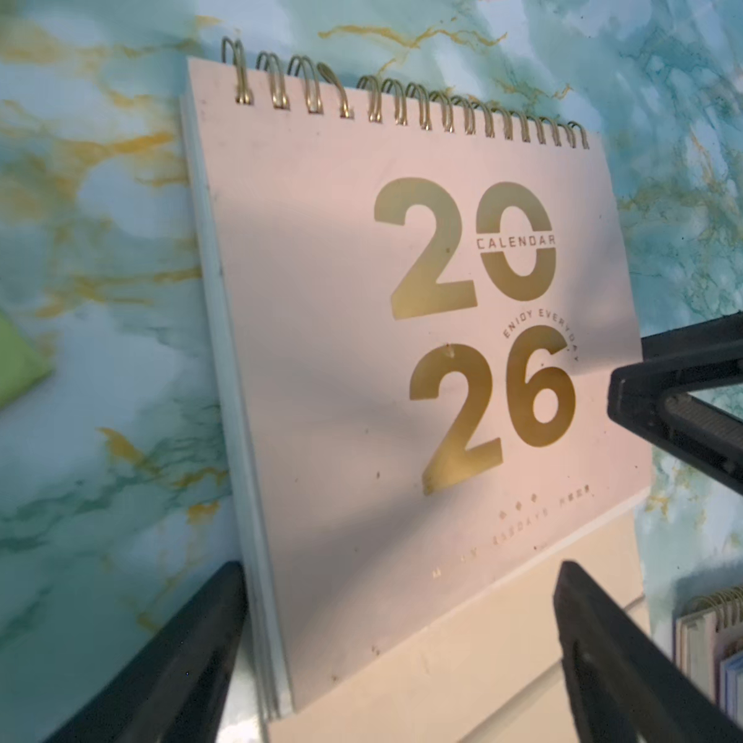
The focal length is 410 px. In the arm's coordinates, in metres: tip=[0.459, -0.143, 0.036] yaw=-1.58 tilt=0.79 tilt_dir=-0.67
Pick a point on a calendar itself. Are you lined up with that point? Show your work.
Calendar itself: pixel (415, 261)
Spot straight below the gripper: (367, 568)
Gap right in the image ≈ 0.014 m
Gap up in the image ≈ 0.076 m
Image right, in the arm's axes = (cos(yaw), sin(yaw)) = (cos(-1.58), sin(-1.58)) = (-0.009, -1.000)
Image up, in the arm's axes = (-sin(yaw), cos(yaw)) = (1.000, -0.009)
Move = gap right × image right + gap up × image up = 0.014 × (-0.009, -1.000) + 0.076 × (1.000, -0.009) = (0.076, -0.015) m
New position = tip + move = (0.459, -0.143) + (0.076, -0.015) = (0.535, -0.158) m
Length of the move = √(0.076² + (-0.015)²) = 0.077 m
Lined up (within 0.02 m)? 0.077 ≥ 0.02, so no
